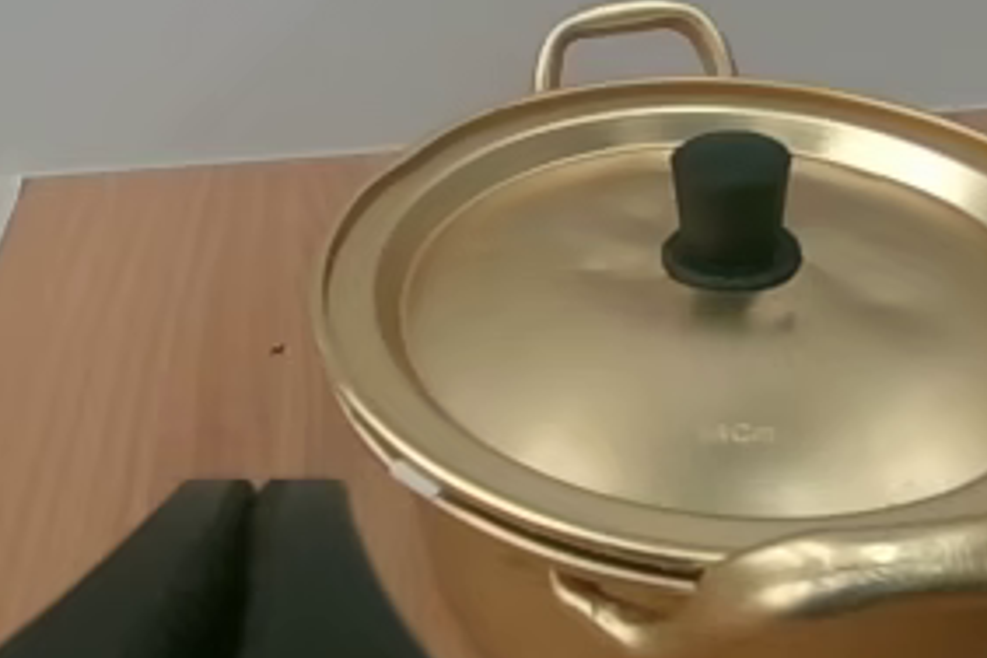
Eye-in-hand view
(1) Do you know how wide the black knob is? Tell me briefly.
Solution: Somewhere near 2.1 centimetres.
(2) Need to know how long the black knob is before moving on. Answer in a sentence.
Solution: I'd guess 3.2 centimetres.
